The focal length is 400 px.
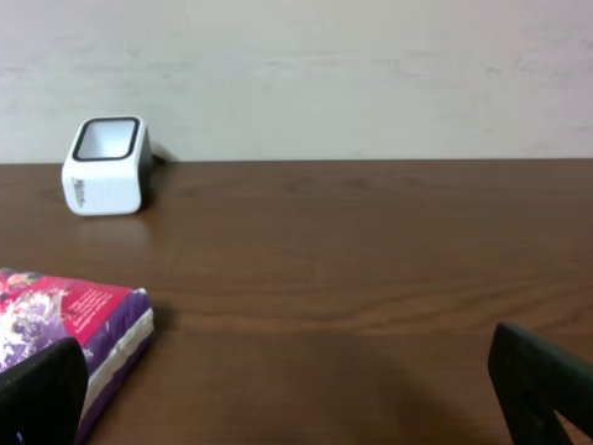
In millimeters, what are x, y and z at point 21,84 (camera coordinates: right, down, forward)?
(-393, -197, 549)

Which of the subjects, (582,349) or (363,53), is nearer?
(582,349)

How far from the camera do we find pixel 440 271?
0.384 meters

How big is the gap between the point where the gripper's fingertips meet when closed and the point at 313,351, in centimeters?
21.6

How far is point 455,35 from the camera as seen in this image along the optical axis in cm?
52.5

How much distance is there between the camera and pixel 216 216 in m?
0.469

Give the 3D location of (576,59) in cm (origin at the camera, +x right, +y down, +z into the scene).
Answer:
(37.0, -21.5, 54.3)

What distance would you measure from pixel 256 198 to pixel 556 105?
0.440 metres

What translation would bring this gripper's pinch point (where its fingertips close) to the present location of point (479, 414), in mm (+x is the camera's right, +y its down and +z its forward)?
(121, 88, 164)

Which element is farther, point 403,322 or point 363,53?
point 363,53

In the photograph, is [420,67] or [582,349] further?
[420,67]

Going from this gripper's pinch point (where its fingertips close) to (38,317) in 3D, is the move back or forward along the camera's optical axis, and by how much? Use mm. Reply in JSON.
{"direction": "forward", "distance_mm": 144}

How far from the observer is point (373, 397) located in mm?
269

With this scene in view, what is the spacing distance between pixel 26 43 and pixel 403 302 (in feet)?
1.906

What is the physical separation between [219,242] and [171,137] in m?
0.248

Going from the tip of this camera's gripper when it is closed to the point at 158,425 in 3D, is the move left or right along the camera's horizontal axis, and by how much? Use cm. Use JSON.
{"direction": "left", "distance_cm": 8.3}

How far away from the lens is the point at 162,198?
1.670 feet

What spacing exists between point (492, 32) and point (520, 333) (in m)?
0.551

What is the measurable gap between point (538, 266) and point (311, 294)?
8.74 inches

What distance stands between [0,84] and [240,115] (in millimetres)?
346

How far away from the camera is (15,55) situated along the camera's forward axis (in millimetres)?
529

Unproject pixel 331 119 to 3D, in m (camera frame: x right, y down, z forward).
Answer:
(0.050, -0.149, 0.580)

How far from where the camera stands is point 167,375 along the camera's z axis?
0.924 feet

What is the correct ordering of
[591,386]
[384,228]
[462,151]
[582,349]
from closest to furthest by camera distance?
[591,386], [582,349], [384,228], [462,151]

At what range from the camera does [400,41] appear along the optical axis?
0.528 meters

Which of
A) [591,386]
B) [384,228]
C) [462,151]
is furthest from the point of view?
[462,151]

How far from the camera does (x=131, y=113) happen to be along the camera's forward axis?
1.875 ft
